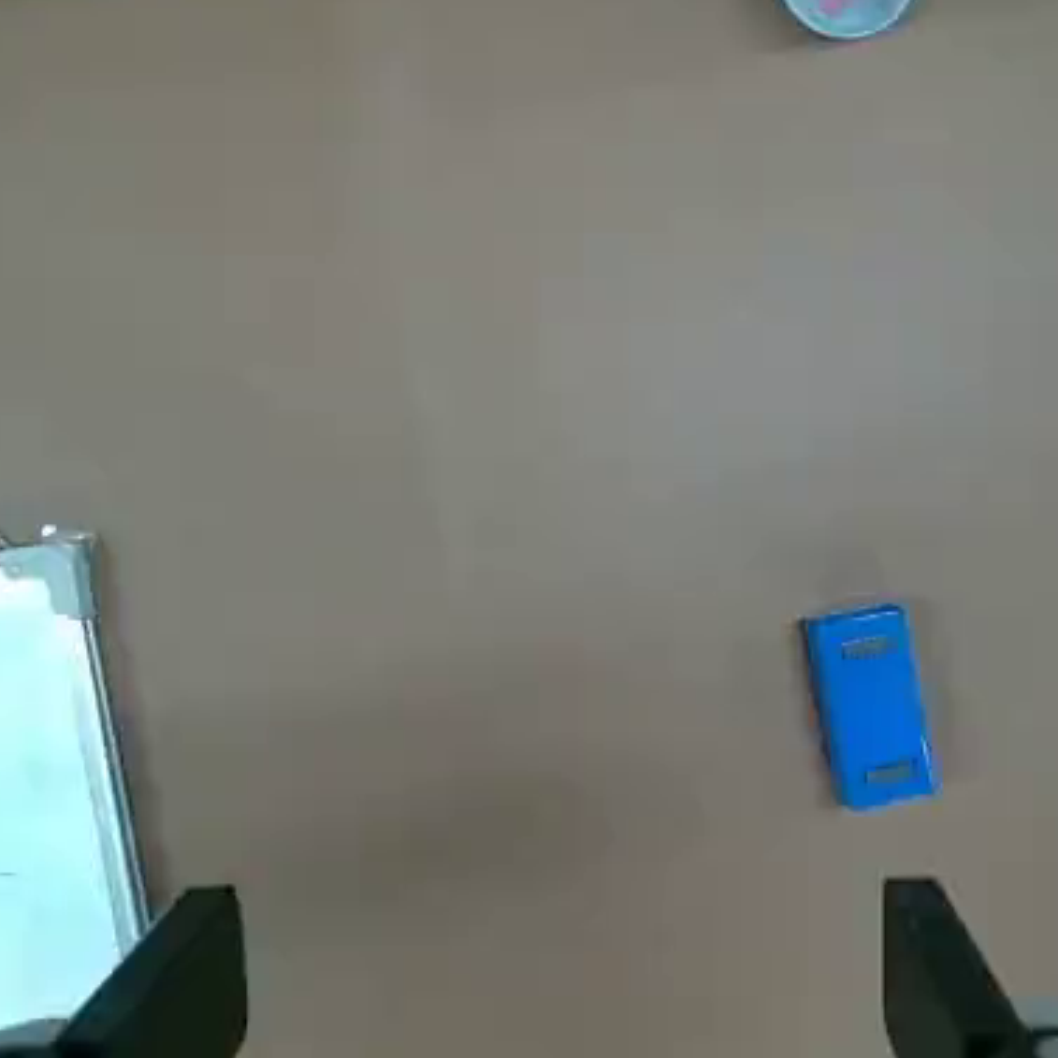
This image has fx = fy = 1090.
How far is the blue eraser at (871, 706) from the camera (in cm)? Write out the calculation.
True span ~ 11.1 cm
Opposite edges: (852, 611), (890, 801)
Apparent span = sqrt((890 - 852)**2 + (801 - 611)**2) = 194 px
Distance = focal length * true span / apparent span = 1090 * 11.1 / 194 = 62.4 cm
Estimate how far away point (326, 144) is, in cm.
62.4
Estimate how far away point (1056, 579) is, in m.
0.635
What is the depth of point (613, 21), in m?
0.625
